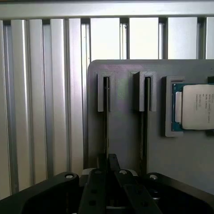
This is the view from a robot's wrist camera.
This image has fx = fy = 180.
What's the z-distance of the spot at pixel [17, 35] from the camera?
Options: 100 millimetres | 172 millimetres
172 millimetres
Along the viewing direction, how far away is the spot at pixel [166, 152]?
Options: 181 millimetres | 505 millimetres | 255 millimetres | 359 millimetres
181 millimetres
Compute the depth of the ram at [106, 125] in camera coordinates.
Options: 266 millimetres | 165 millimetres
165 millimetres
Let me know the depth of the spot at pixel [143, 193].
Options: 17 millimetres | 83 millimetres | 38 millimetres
83 millimetres
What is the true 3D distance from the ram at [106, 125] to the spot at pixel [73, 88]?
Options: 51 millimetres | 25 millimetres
51 millimetres
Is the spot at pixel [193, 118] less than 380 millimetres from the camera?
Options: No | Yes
Yes
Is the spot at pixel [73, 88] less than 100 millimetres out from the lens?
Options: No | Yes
No
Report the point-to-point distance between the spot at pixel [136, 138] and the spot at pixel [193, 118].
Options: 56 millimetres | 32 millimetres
56 millimetres
